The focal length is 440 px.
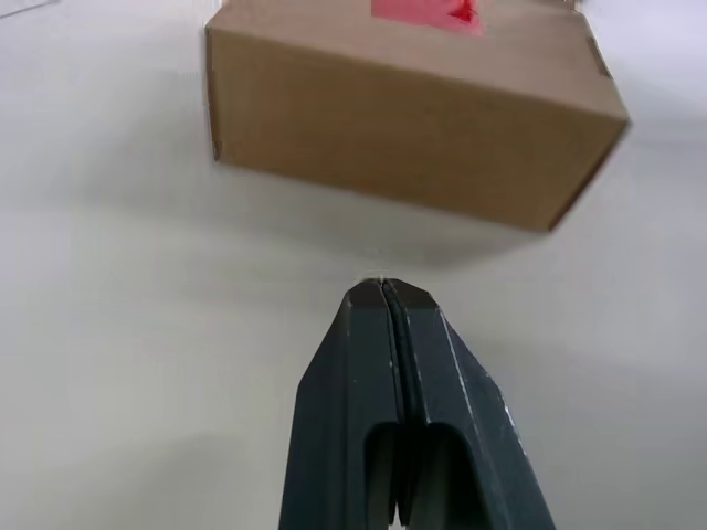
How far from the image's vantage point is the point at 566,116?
14.1cm

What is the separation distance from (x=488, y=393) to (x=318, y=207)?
0.399ft

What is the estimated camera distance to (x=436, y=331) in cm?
6.9

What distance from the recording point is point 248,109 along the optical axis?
15.9 cm

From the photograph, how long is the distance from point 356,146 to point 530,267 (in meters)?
0.081

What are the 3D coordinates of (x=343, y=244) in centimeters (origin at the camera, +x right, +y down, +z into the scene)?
(-0.3, -0.8, 16.2)

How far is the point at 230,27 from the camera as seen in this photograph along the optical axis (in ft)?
0.461

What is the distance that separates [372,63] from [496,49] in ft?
0.164

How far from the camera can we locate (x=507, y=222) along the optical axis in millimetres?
173

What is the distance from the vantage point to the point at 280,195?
0.174 meters

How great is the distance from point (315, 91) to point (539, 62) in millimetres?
81

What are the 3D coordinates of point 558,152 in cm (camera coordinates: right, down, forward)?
(7.1, -3.9, 14.9)

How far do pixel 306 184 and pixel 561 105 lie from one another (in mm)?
98

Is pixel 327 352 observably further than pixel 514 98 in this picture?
No

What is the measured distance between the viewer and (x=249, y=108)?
0.521ft

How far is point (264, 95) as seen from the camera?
15.4 centimetres

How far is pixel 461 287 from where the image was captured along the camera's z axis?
0.514ft

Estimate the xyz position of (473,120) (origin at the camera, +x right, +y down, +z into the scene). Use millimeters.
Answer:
(41, -49, 146)

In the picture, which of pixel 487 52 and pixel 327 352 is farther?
pixel 487 52

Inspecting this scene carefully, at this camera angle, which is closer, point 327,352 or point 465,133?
point 327,352

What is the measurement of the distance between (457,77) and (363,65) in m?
0.031
